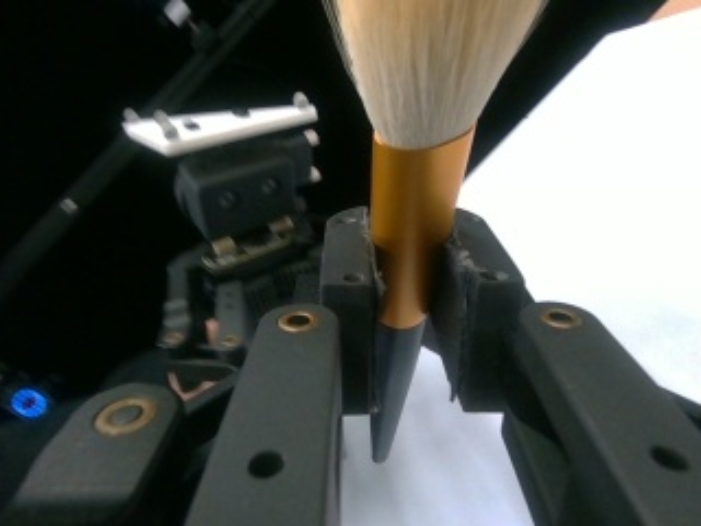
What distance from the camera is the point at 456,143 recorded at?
0.276ft

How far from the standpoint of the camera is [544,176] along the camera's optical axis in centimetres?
39.2

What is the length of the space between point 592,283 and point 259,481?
26.9cm

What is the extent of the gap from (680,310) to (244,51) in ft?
2.060

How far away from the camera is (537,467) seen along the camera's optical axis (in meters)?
0.068

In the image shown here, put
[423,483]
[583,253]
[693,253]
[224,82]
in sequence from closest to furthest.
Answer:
[693,253] → [423,483] → [583,253] → [224,82]

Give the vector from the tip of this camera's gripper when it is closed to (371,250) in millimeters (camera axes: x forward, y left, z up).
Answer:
(-13, 8, 9)

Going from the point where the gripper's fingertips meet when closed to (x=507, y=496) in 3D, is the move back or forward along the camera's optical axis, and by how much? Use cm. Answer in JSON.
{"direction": "forward", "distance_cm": 10.8}

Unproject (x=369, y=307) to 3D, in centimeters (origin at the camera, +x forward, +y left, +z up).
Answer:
(8.4, -0.3, -0.8)

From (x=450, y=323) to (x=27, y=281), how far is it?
80.8 centimetres

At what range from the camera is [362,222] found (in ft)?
0.385

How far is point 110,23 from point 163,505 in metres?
0.743

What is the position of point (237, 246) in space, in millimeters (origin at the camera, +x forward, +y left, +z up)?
(214, 50, 7)

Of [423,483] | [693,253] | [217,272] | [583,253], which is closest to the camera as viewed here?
[217,272]

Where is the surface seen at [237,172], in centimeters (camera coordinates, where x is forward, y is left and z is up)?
(20.3, 4.7, 3.8)

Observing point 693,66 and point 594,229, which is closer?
point 594,229

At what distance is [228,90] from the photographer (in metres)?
0.677

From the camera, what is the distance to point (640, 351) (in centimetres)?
22.0

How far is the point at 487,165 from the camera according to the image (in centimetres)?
48.9

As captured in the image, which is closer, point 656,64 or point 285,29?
point 656,64

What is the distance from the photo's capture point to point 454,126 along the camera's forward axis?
81 mm

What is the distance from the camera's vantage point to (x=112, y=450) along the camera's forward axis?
0.057 meters

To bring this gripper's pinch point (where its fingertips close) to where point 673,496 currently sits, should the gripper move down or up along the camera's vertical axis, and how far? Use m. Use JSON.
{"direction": "down", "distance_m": 0.017}

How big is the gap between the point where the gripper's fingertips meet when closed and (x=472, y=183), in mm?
400

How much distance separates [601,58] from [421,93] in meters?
0.488

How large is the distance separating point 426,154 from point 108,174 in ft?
2.343

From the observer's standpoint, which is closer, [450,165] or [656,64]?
[450,165]
